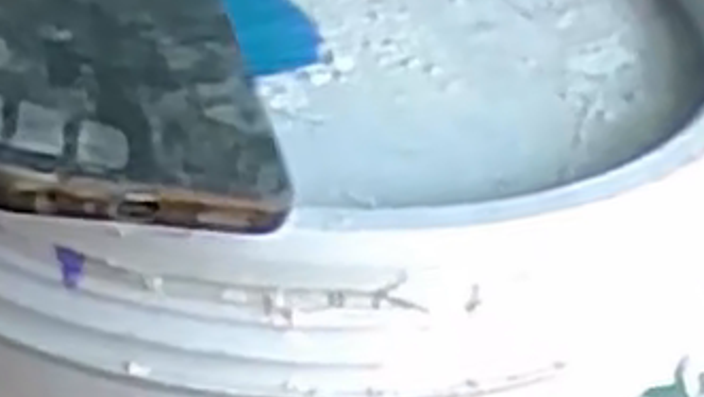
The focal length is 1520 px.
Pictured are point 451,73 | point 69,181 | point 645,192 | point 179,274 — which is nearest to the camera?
point 69,181

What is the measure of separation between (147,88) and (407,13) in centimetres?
14.2

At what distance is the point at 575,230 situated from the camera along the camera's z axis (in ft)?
1.231

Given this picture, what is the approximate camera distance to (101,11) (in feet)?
1.253

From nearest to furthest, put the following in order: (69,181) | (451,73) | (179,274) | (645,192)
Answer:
1. (69,181)
2. (179,274)
3. (645,192)
4. (451,73)

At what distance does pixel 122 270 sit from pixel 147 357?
0.024 metres

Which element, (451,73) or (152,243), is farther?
(451,73)

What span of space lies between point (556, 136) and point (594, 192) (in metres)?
0.044

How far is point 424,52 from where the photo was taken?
45.9 cm

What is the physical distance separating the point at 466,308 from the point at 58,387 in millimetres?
102

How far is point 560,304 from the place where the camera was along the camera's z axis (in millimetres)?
381

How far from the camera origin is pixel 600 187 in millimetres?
386

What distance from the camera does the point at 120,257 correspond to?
13.84 inches

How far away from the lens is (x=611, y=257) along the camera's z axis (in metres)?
0.385

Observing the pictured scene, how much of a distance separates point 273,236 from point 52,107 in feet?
0.190

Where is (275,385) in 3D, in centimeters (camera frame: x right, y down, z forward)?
(-1.8, 4.5, 36.5)

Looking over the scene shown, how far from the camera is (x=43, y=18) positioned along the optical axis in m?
0.371

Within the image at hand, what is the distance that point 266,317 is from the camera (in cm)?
35.7

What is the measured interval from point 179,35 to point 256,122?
0.041 metres

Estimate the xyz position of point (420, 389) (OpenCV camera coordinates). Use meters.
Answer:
(0.017, 0.047, 0.373)

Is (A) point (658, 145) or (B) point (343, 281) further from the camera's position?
(A) point (658, 145)

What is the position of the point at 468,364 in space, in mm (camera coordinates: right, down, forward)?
(28, 41, 375)
